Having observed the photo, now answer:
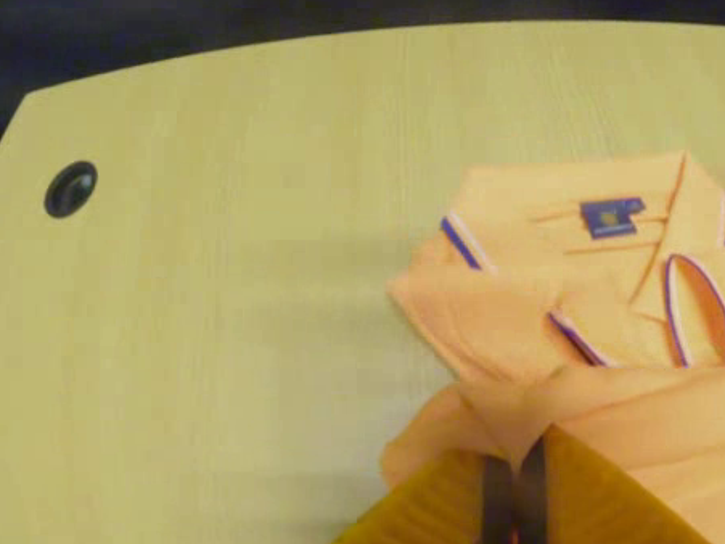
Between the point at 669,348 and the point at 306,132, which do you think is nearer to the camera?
the point at 669,348

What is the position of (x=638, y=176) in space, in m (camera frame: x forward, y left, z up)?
(0.332, -0.202, 0.079)

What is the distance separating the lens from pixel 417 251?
355 millimetres

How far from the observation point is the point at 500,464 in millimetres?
125

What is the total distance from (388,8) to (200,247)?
308 mm

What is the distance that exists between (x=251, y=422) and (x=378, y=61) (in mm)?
367

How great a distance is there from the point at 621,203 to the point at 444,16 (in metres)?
0.29

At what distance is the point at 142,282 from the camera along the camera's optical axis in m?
0.39

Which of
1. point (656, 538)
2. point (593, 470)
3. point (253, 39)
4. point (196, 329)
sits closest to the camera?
point (656, 538)

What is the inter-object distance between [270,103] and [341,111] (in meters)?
0.07

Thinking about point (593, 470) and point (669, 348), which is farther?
point (669, 348)

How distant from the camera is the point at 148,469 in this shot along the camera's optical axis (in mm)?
329

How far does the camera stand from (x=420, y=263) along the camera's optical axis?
0.35m

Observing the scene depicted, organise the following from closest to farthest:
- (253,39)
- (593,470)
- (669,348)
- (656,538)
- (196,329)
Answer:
1. (656,538)
2. (593,470)
3. (669,348)
4. (196,329)
5. (253,39)

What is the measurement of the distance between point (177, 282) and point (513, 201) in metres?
0.27

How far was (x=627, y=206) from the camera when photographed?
321 mm

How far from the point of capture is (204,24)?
475mm

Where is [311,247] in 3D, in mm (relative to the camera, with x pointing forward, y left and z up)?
(375, 38, 20)

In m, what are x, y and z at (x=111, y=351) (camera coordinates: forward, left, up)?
(0.374, 0.204, -0.075)

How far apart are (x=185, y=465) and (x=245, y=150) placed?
0.29 meters

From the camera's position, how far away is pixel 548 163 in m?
0.36

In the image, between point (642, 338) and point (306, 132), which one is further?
point (306, 132)

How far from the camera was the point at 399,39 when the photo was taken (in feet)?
1.51
